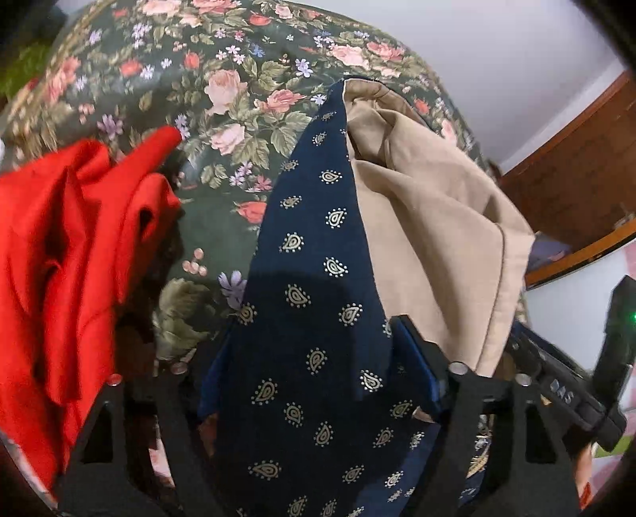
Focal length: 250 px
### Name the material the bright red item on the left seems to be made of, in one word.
Fabric

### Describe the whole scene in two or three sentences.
A navy cloth with small cream paisley motifs and a beige lining lies on a dark green floral cover, between black gripper parts at the bottom of the view. A bright red cloth is bunched up on the left. Pale walls and a brown wooden surface are visible in the upper right background.

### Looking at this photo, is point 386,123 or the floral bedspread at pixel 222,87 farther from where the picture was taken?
floral bedspread at pixel 222,87

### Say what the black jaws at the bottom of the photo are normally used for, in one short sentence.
They are used for grasping and holding objects.

